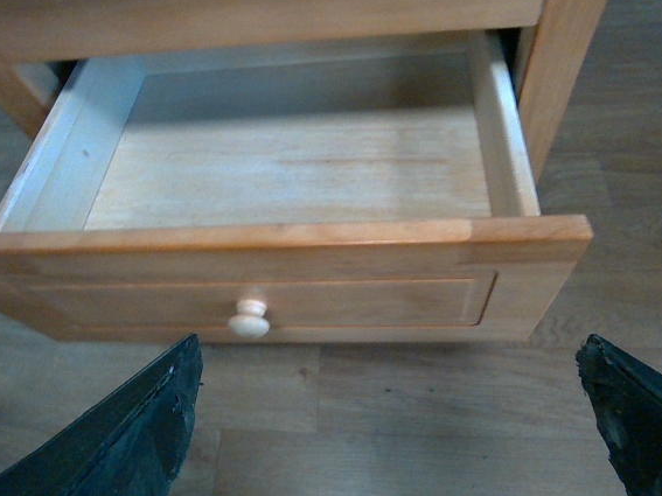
range the spot at column 460, row 469 to the drawer at column 286, row 166 (millimeters): 397
more remote of the drawer at column 286, row 166 and the spot at column 430, row 312: drawer at column 286, row 166
dist the spot at column 536, row 231 to the spot at column 467, row 12 (millimeters): 155
more remote of the spot at column 340, row 419 and the spot at column 536, row 231: spot at column 340, row 419
